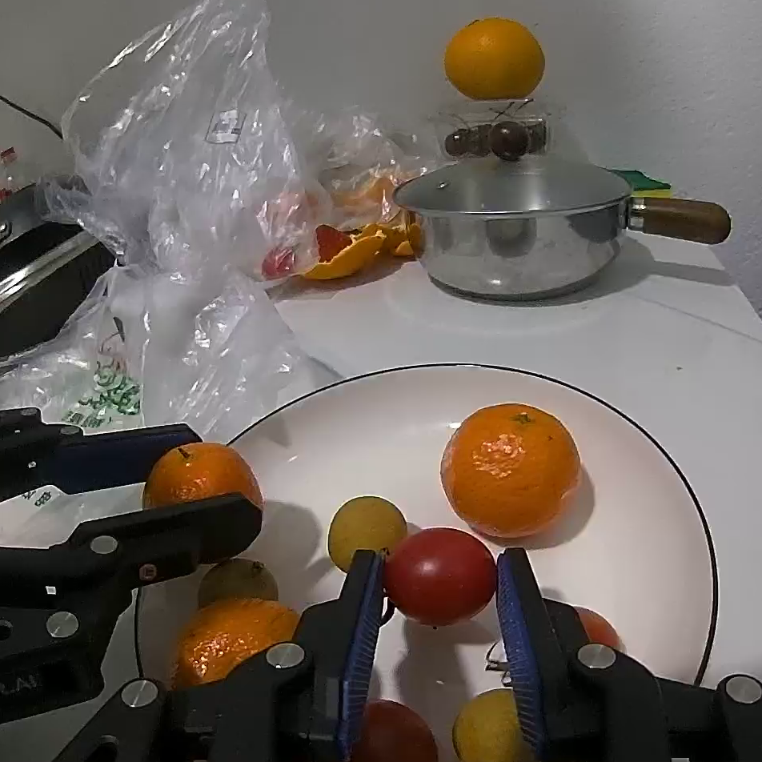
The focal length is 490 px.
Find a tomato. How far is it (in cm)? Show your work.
Pixel: (439, 575)
Edges: (435, 528), (445, 624)
Apparent size = √((445 − 435)² + (624 − 528)²) = 97 px
Physical size ≈ 2.4 cm
Depth = focal length × physical size ÷ apparent size = 490 × 2.4 ÷ 97 = 12.1 cm
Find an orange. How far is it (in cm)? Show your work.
Pixel: (510, 463)
Edges: (450, 438), (568, 501)
Apparent size = √((568 − 450)² + (501 − 438)²) = 134 px
Physical size ≈ 4.1 cm
Depth = focal length × physical size ÷ apparent size = 490 × 4.1 ÷ 134 = 15.0 cm
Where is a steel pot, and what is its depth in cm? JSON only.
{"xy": [527, 229], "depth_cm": 26.4}
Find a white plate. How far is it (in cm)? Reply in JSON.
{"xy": [630, 554], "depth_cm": 14.3}
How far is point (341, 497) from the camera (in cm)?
18.4
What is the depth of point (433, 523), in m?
0.17
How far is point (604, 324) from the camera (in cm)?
27.3
